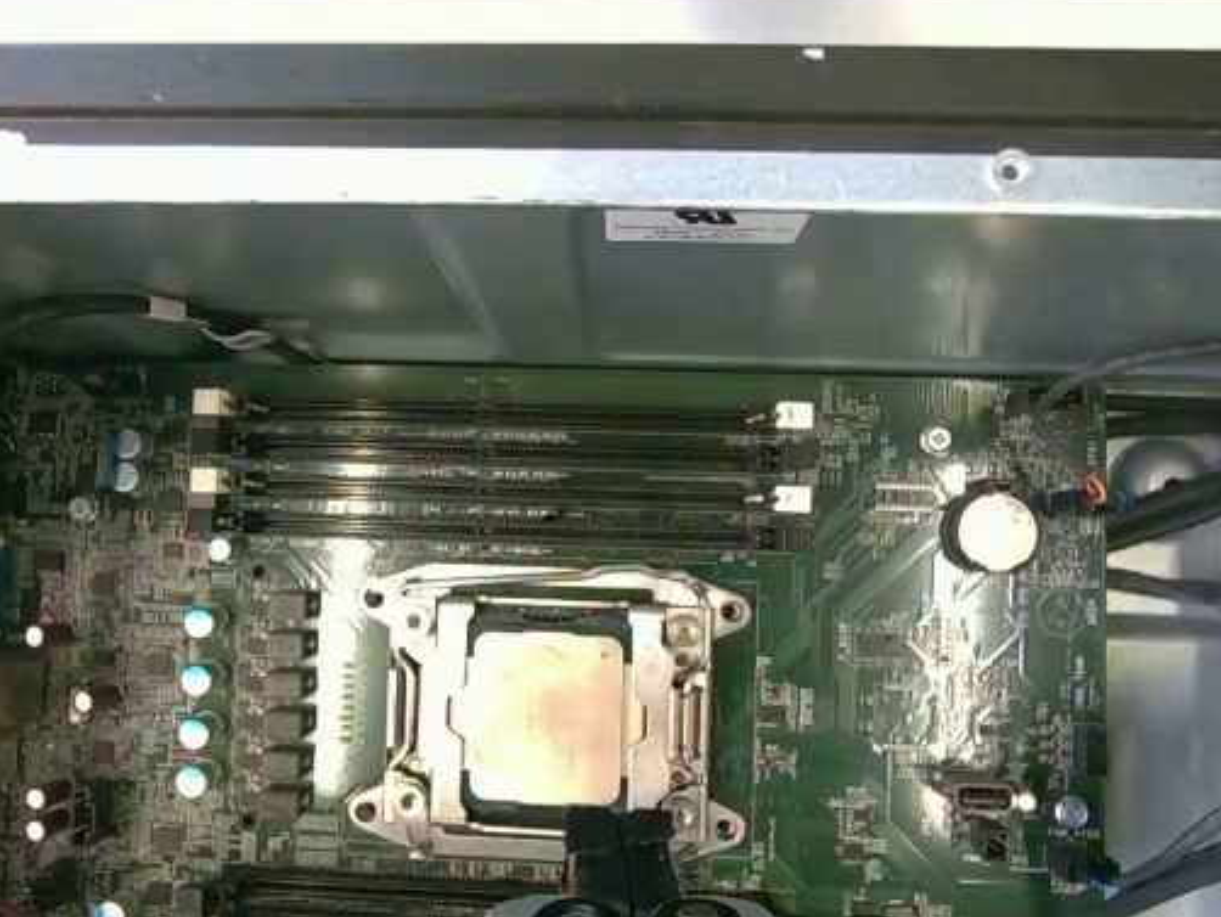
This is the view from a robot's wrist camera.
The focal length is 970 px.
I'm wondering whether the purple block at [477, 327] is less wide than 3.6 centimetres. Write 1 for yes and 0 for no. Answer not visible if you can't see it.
not visible
Locate a round coin battery and estimate the distance from the camera (centimetres). Answer not visible if you can't see it.
[991, 529], 24 centimetres
